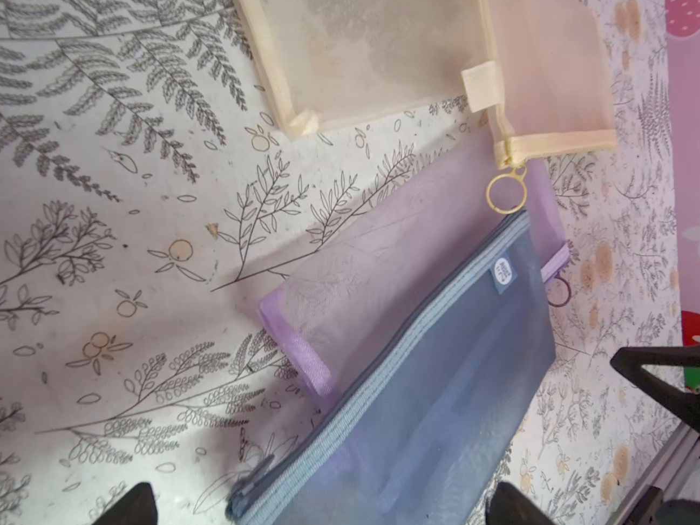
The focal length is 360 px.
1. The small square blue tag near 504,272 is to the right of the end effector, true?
yes
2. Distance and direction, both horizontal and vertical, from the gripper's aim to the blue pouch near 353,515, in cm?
right 1 and down 7
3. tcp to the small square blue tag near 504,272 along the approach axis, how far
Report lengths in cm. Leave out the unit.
13
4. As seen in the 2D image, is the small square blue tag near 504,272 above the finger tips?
yes
